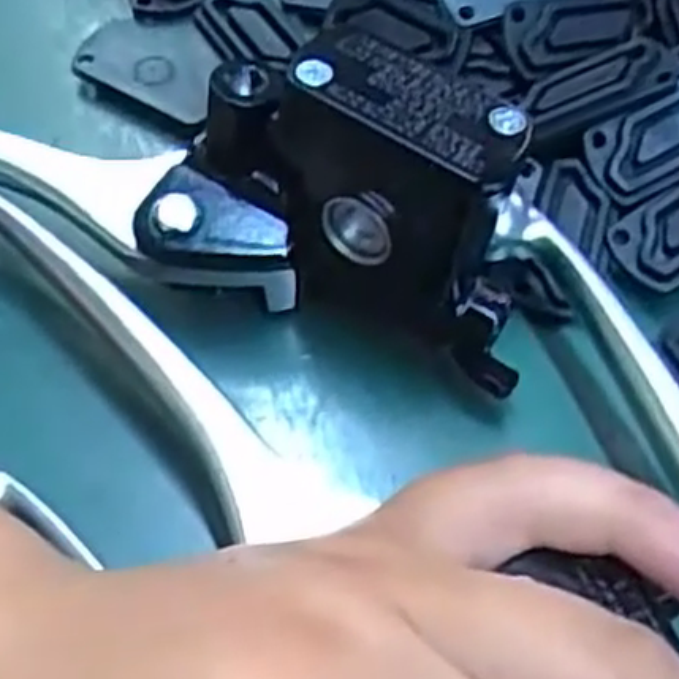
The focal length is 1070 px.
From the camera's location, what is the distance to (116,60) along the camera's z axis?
314mm

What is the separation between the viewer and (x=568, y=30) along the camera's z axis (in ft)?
0.98

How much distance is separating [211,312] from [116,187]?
40 millimetres

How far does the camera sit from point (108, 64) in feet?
1.03

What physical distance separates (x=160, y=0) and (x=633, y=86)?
0.15 meters

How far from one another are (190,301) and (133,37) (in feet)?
0.32

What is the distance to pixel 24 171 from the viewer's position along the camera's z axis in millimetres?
271

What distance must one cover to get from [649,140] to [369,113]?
0.10 m

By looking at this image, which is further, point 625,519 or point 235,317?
point 235,317

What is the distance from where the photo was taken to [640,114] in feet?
0.92

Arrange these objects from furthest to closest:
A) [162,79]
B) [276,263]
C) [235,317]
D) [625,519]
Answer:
[162,79]
[235,317]
[276,263]
[625,519]

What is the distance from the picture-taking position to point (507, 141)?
219mm

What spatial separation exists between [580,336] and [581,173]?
0.151ft

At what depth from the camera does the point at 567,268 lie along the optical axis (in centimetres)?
25.6

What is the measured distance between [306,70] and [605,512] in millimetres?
109

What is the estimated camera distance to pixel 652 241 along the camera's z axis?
277 millimetres

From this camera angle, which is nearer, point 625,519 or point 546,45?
point 625,519

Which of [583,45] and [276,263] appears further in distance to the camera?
[583,45]

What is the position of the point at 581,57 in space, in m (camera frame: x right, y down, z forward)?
(0.068, -0.079, 0.296)

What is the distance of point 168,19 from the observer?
0.33m

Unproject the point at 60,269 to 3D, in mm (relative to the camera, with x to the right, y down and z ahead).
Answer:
(-67, -17, 258)

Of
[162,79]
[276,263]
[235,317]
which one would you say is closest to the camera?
[276,263]

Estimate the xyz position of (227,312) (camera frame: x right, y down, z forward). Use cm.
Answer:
(-2.9, -0.7, 27.7)
